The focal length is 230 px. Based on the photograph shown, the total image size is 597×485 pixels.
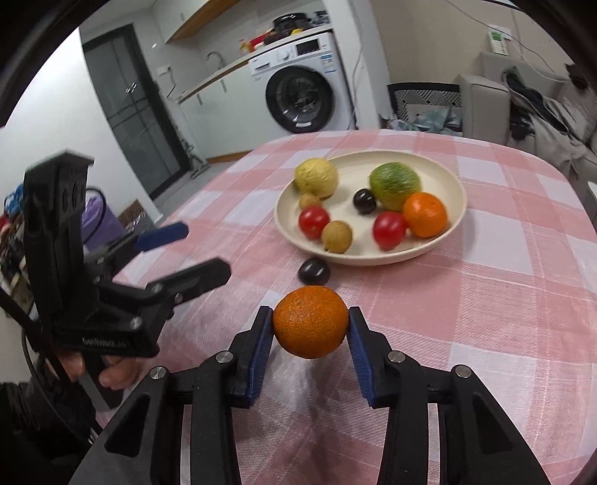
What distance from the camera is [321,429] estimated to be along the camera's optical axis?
108 mm

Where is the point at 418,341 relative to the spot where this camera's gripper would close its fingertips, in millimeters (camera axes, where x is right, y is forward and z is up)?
(70, 1, -17)

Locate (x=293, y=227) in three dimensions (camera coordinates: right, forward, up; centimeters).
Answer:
(-1.6, 23.2, 3.2)

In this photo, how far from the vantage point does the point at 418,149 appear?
311 millimetres

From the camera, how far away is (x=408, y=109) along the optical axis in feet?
4.226

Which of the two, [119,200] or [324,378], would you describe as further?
[119,200]

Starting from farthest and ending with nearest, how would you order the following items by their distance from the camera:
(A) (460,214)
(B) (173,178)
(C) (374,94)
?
(B) (173,178), (C) (374,94), (A) (460,214)

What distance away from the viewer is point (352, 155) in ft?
0.927

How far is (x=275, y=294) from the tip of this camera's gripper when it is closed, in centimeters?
6.8

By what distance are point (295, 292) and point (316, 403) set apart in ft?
0.238

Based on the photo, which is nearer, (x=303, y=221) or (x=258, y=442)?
(x=258, y=442)

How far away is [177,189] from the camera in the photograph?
200.7 centimetres

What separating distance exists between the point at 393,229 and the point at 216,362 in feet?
0.498

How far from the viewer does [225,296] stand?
20.4 cm

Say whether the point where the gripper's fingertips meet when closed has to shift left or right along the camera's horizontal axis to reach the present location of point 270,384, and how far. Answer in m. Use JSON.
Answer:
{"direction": "left", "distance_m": 0.028}

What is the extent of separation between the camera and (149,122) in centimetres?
153.3

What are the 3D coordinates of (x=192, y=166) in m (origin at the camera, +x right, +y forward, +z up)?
(-1.247, 2.065, 0.978)

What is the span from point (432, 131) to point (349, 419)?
1.569 m

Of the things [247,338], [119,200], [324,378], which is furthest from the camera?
[119,200]

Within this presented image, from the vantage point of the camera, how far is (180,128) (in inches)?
70.58

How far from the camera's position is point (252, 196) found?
0.330 metres

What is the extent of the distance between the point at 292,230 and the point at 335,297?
0.124m

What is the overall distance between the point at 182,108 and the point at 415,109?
2161mm

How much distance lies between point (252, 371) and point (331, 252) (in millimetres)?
132

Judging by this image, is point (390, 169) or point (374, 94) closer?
point (390, 169)

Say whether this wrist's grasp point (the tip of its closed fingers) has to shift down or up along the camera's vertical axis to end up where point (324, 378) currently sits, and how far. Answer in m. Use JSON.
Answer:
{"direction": "down", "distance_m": 0.040}

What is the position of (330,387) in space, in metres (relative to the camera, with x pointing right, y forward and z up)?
(0.013, 0.126, -0.081)
